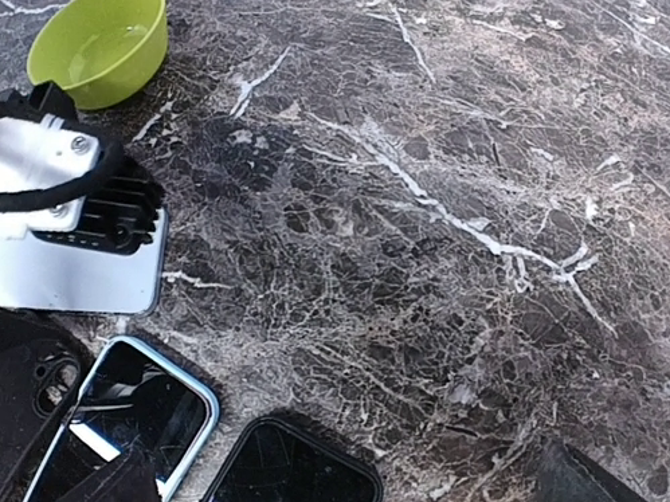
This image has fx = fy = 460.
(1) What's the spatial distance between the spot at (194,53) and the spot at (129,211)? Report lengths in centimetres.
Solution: 21.8cm
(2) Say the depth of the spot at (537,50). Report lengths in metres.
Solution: 0.296m
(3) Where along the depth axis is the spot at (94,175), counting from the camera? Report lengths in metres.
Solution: 0.140m
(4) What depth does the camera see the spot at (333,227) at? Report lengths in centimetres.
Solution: 25.9cm
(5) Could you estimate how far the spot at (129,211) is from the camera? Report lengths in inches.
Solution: 5.9in
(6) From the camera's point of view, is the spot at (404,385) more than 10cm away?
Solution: Yep
